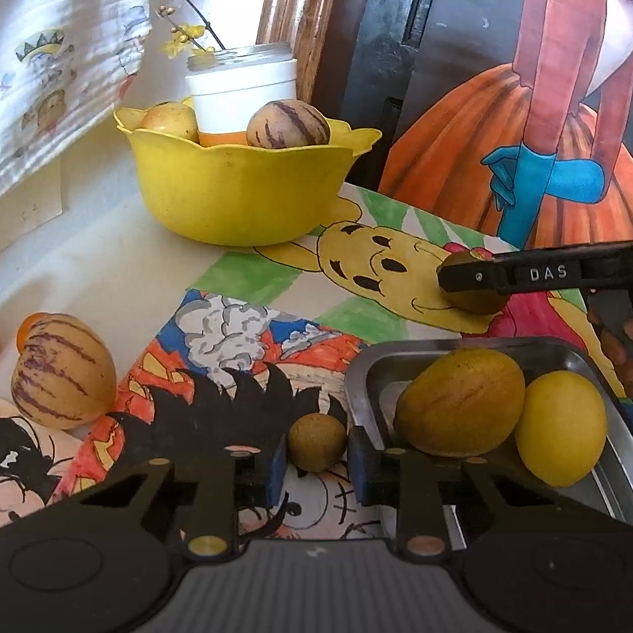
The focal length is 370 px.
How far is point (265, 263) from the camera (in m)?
0.282
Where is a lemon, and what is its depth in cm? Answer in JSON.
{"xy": [560, 432], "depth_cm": 15.1}
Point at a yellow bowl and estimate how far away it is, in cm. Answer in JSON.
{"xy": [226, 195], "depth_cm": 22.7}
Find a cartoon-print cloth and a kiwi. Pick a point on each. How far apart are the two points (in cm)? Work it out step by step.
Cartoon-print cloth: at (16, 473), depth: about 12.4 cm
Kiwi: at (318, 437), depth: about 14.4 cm
Offset across the image: about 14.3 cm
Depth offset = 14.4 - 12.4 = 2.0 cm
Total distance = sqrt(offset across the image^2 + depth offset^2) = sqrt(14.3^2 + 2.0^2) = 14.4 cm
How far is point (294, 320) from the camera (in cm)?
23.7
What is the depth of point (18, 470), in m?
0.126
